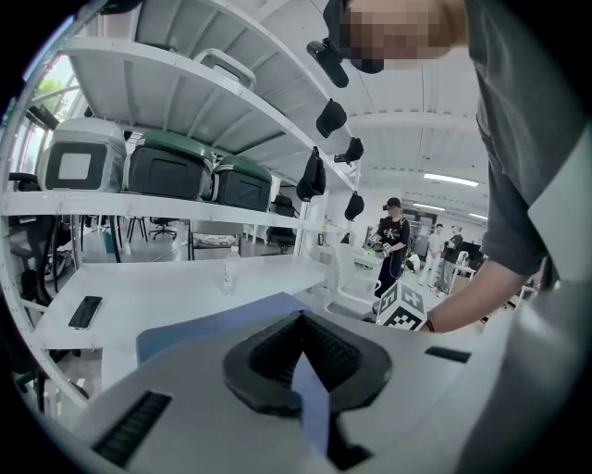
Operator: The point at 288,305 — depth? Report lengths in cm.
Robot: 59.0 cm
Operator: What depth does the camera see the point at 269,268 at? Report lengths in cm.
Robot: 101.9 cm
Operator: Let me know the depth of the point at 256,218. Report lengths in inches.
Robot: 19.7 in
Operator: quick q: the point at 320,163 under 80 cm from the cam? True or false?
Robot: True
